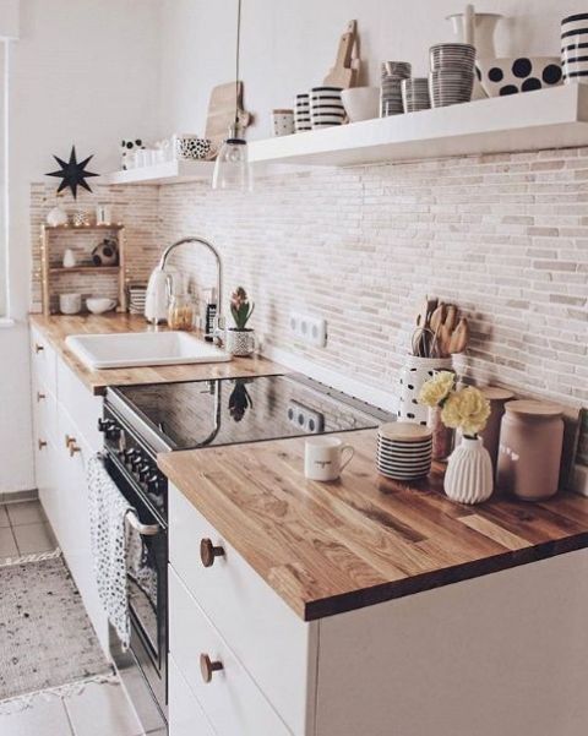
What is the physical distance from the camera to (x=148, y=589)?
2105 millimetres

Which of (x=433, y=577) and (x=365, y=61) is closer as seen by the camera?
(x=433, y=577)

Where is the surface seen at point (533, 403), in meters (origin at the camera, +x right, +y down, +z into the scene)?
(0.50, 0.07, 1.69)

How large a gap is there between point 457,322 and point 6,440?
2857 millimetres

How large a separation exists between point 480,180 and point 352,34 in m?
0.75

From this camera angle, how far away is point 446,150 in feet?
6.13

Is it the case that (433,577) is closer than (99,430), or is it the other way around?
(433,577)

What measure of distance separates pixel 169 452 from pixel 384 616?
79 centimetres

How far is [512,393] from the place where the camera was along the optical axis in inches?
70.2

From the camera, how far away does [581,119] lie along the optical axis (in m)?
1.25

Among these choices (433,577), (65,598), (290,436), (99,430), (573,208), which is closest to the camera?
(433,577)

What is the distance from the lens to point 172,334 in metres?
3.57

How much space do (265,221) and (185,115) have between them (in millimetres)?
1092

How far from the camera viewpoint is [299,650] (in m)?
1.24

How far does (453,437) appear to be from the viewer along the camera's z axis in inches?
72.9

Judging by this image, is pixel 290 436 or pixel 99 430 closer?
pixel 290 436

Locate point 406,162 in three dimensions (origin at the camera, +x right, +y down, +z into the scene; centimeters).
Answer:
(31, -56, 219)

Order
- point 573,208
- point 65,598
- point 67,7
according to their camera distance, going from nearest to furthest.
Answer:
point 573,208 → point 65,598 → point 67,7

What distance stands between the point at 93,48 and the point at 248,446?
2891 millimetres

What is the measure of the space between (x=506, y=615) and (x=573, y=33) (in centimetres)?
103

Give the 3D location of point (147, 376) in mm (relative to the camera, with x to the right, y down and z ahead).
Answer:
(-492, 29, 2701)

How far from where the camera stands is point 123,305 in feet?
13.8

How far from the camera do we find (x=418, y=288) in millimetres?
2178
